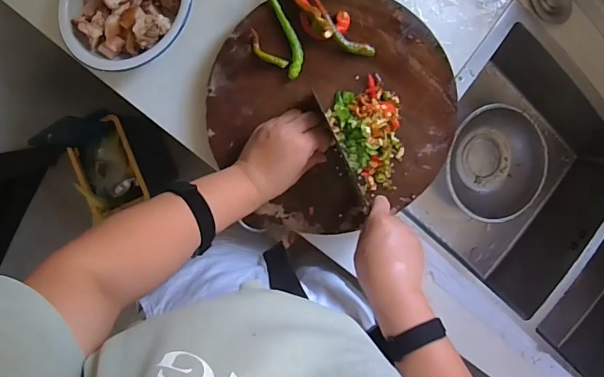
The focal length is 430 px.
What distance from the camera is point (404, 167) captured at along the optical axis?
0.565 meters

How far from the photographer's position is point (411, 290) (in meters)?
0.441

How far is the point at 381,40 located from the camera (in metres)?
0.536

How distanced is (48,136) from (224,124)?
0.527m

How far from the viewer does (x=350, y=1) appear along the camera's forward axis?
521 millimetres

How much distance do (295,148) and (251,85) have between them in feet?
0.411

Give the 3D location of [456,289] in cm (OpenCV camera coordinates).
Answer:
(24.9, 16.0, 64.0)

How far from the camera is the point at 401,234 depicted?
1.533 ft

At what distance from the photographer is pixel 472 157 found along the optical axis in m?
0.808

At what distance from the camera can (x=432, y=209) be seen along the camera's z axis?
32.74 inches

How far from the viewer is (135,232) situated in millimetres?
369

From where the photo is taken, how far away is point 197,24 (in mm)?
567

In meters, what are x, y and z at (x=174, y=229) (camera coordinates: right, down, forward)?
(-0.124, 0.040, 0.403)

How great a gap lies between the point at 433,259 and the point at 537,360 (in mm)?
336

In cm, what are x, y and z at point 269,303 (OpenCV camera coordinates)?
(-2.5, 9.2, 33.2)
